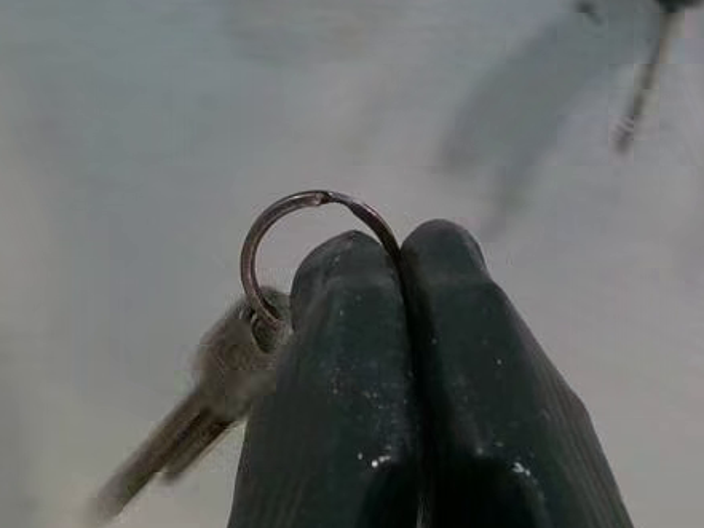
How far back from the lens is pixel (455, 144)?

23.3 centimeters

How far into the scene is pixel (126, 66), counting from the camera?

26.7 centimeters

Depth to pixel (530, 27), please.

20.5 centimeters

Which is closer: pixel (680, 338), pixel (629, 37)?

Pixel (629, 37)

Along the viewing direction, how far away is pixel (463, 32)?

21.4 centimeters

